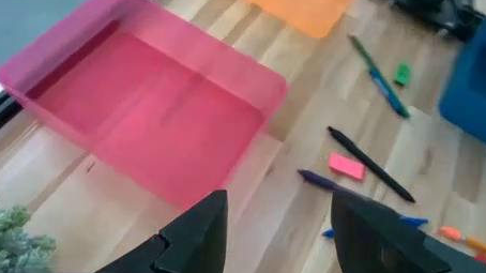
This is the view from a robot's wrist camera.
Judging by the wrist camera, the tool tip reaches alignment with the orange pencil located at (450, 231) by moving down.
The orange pencil located at (450, 231) lies to the gripper's right.
Distance from the fingertips to the pink eraser located at (340, 164): 35.1 centimetres.
Measured along the approach axis, the fingertips are short of the orange pencil located at (450, 231) by 27.3 centimetres.
The gap between the jaw tips and the black pen located at (350, 146) is about 37.1 centimetres.
